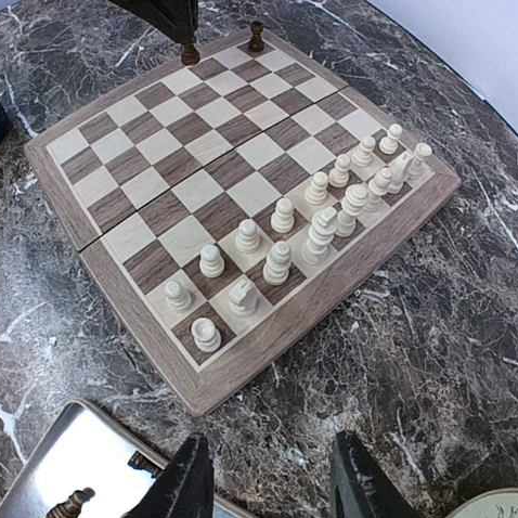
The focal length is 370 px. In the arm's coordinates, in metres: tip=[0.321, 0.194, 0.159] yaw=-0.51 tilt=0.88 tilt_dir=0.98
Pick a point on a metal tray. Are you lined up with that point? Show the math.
Metal tray: pixel (87, 450)
Where the gripper would land if lowered vertically: (252, 433)
Error right in the picture ≈ -0.114 m
Error up in the picture ≈ -0.021 m
Picture right, in the arm's axes = (cos(yaw), sin(yaw)) = (cos(-0.51), sin(-0.51)) = (0.873, -0.488)
Picture up, in the arm's axes = (-sin(yaw), cos(yaw)) = (0.488, 0.873)
Move = error right · picture right + error up · picture up = -0.114 · (0.873, -0.488) + (-0.021) · (0.488, 0.873) = (-0.110, 0.037) m
Goal = tip + move = (0.321, 0.194) + (-0.110, 0.037) = (0.211, 0.231) m
Length of the move = √((-0.110)² + 0.037²) = 0.116 m
Lined up (within 0.02 m)? 0.116 ≥ 0.02, so no
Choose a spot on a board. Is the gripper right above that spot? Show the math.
Board: pixel (152, 176)
Where the gripper would land if lowered vertically: (252, 433)
Error right in the picture ≈ -0.082 m
Error up in the picture ≈ 0.183 m
Picture right, in the arm's axes = (cos(yaw), sin(yaw)) = (cos(-0.51), sin(-0.51)) = (0.873, -0.488)
Picture up, in the arm's axes = (-sin(yaw), cos(yaw)) = (0.488, 0.873)
Move = error right · picture right + error up · picture up = -0.082 · (0.873, -0.488) + 0.183 · (0.488, 0.873) = (0.018, 0.200) m
Goal = tip + move = (0.321, 0.194) + (0.018, 0.200) = (0.339, 0.394) m
Length of the move = √(0.018² + 0.200²) = 0.201 m
Lined up (within 0.02 m)? 0.201 ≥ 0.02, so no
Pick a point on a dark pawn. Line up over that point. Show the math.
Dark pawn: pixel (255, 46)
Where the gripper would land if lowered vertically: (252, 433)
Error right in the picture ≈ -0.007 m
Error up in the picture ≈ 0.352 m
Picture right, in the arm's axes = (cos(yaw), sin(yaw)) = (cos(-0.51), sin(-0.51)) = (0.873, -0.488)
Picture up, in the arm's axes = (-sin(yaw), cos(yaw)) = (0.488, 0.873)
Move = error right · picture right + error up · picture up = -0.007 · (0.873, -0.488) + 0.352 · (0.488, 0.873) = (0.166, 0.311) m
Goal = tip + move = (0.321, 0.194) + (0.166, 0.311) = (0.487, 0.505) m
Length of the move = √(0.166² + 0.311²) = 0.353 m
Lined up already (within 0.02 m)? 0.353 ≥ 0.02, so no
